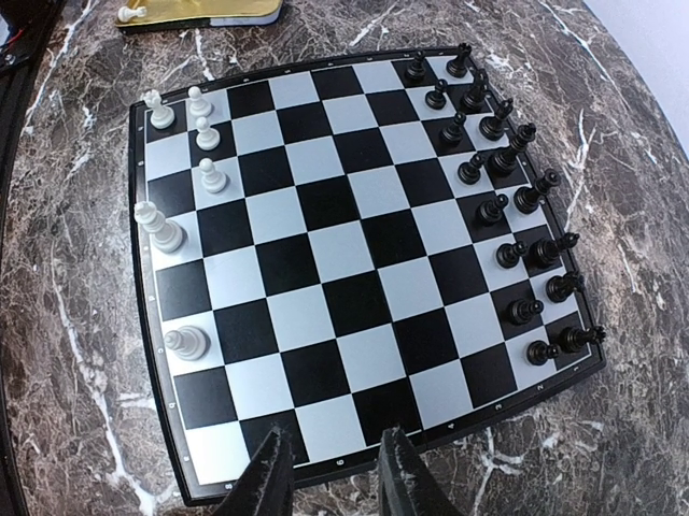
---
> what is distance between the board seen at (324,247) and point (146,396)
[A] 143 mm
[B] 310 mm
A
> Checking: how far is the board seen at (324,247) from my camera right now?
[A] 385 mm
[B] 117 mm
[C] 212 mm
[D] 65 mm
C
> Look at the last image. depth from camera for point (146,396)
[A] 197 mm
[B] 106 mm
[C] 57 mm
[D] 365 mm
A
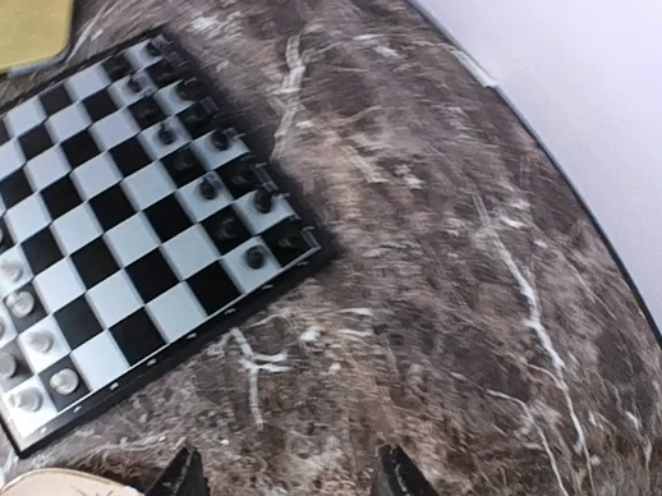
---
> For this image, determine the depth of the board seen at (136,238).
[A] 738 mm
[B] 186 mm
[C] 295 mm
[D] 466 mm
C
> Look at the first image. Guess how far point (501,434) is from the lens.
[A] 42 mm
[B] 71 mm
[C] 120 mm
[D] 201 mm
D
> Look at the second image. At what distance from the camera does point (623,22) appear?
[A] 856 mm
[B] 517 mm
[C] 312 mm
C
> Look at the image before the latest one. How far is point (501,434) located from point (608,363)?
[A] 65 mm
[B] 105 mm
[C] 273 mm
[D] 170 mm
B
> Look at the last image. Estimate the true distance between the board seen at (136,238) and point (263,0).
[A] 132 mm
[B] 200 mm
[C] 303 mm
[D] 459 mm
C
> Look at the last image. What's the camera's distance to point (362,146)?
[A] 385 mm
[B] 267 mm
A
